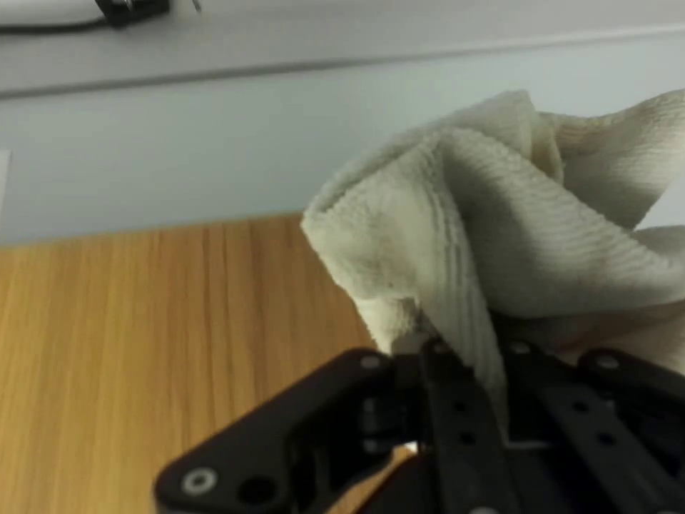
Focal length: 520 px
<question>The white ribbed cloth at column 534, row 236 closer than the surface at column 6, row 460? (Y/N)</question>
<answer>Y</answer>
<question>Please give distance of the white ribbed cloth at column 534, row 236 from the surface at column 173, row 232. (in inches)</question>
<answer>Approx. 5.1 in</answer>
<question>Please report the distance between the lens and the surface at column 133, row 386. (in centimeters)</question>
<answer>Approx. 17.5 cm</answer>
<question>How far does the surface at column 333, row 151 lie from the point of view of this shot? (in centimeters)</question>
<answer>Approx. 65.4 cm</answer>
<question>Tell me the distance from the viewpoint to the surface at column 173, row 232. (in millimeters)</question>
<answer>Approx. 198 mm</answer>
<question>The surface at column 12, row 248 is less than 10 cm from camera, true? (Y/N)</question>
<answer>N</answer>
